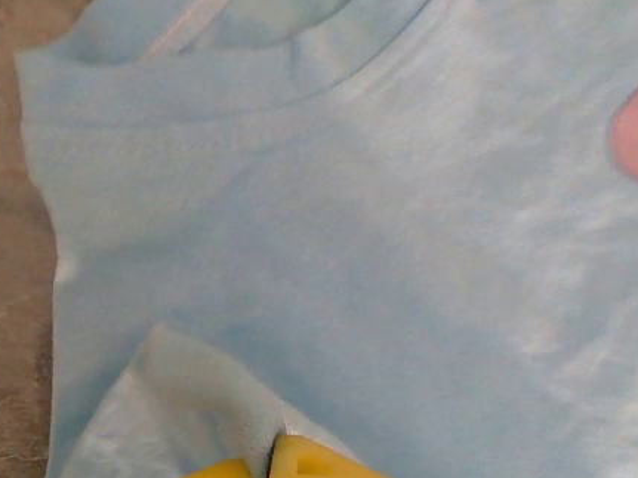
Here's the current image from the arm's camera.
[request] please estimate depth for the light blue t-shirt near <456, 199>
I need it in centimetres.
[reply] 17.2cm
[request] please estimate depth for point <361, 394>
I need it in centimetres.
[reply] 16.3cm
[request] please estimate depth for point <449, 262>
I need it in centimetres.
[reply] 17.2cm
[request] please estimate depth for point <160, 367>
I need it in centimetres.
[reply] 13.8cm
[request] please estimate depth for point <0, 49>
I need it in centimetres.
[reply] 13.6cm
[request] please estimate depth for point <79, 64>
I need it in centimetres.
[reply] 14.1cm
